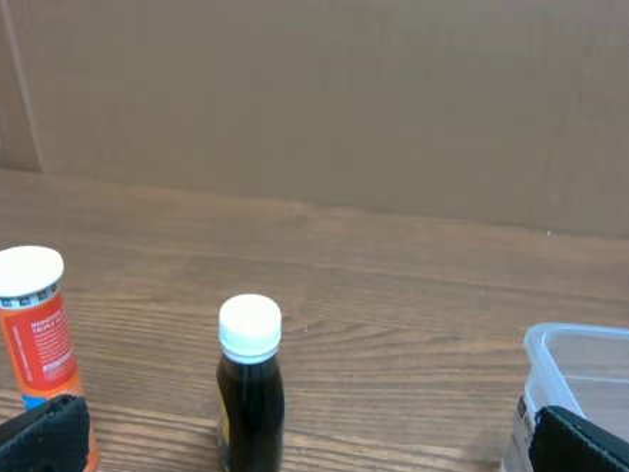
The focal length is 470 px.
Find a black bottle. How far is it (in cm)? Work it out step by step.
Position in the image: (252, 394)
Edge pixels: (220, 395), (283, 395)
Size in the image = 283 − 220 = 63 px
Actual size ≈ 3.1 cm
Depth = focal length × actual size / size in the image = 470 × 3.1 / 63 = 23.1 cm
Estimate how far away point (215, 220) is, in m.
0.550
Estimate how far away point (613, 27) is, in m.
0.486
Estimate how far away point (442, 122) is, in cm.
54.9
